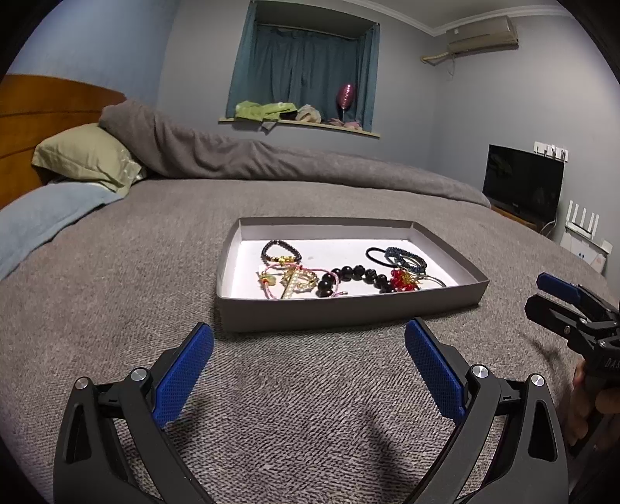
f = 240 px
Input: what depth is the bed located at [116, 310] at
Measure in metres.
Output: Looks like 0.170 m.
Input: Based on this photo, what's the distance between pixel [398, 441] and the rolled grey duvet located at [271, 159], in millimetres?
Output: Somewhere around 890 mm.
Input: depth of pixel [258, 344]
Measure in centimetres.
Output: Looks like 17.3 cm.
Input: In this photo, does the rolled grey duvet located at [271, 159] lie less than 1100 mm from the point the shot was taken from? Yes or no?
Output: Yes
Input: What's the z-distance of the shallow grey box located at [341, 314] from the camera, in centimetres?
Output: The shallow grey box located at [341, 314] sits about 19.1 cm away.
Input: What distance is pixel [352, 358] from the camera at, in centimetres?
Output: Around 16.8 cm.
